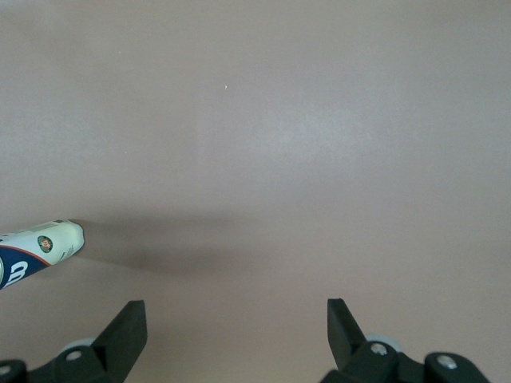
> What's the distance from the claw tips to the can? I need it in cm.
40.2 cm.
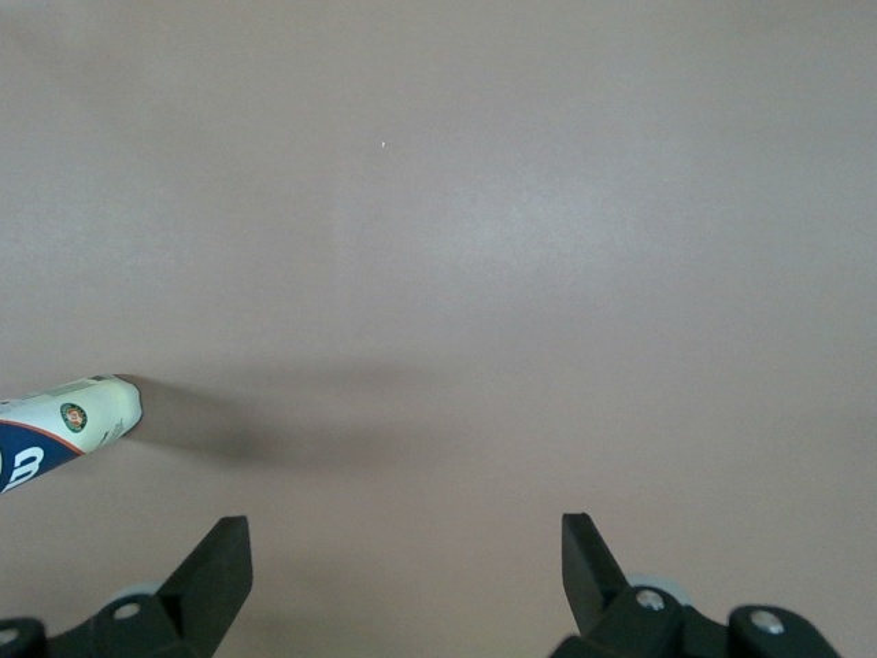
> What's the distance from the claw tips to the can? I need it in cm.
41.3 cm.
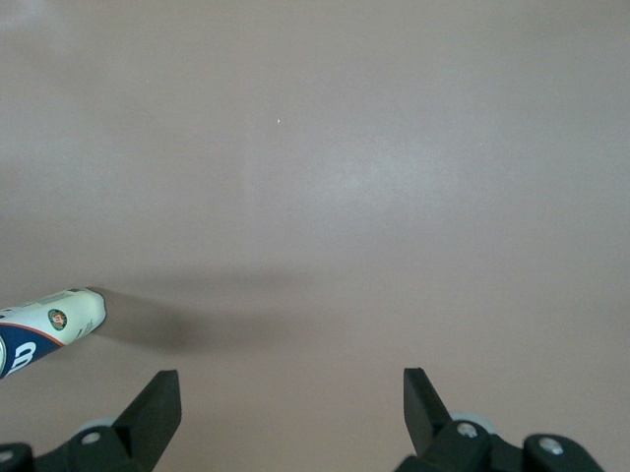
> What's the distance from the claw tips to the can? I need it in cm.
40.1 cm.
